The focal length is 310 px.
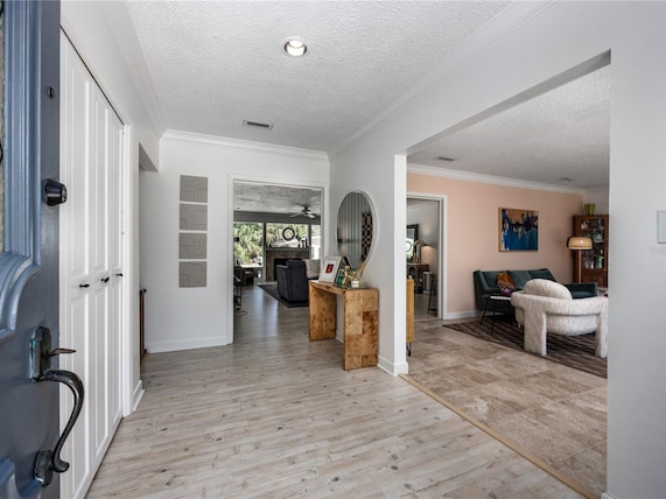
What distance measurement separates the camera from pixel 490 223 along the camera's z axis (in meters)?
5.52

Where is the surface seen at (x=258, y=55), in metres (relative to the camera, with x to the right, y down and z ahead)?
(-0.51, -1.32, 2.06)

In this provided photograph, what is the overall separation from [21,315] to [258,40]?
200 centimetres

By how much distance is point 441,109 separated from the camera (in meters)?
2.29

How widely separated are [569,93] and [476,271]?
3.17m

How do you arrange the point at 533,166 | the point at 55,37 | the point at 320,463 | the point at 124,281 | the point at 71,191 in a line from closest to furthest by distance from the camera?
1. the point at 55,37
2. the point at 71,191
3. the point at 320,463
4. the point at 124,281
5. the point at 533,166

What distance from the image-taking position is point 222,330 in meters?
3.63

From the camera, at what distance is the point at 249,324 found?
464 cm

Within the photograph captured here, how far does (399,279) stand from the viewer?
2.91 m

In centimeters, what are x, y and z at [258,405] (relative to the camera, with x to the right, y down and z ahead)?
(-57, 117, 227)

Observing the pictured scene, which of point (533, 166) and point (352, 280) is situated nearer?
point (352, 280)

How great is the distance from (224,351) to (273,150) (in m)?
2.50

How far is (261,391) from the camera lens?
249 centimetres

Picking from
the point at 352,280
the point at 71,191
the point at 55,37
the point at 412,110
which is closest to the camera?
the point at 55,37

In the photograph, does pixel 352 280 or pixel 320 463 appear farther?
pixel 352 280

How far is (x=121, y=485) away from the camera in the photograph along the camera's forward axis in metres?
1.47

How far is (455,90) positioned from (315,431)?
8.17 ft

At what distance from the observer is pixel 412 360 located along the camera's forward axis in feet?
10.7

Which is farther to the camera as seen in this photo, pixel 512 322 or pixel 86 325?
pixel 512 322

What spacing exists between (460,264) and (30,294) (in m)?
5.44

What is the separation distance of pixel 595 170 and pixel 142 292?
6.51 m

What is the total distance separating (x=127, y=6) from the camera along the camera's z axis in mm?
1602

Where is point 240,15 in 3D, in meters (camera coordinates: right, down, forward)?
(-0.53, -1.33, 1.70)
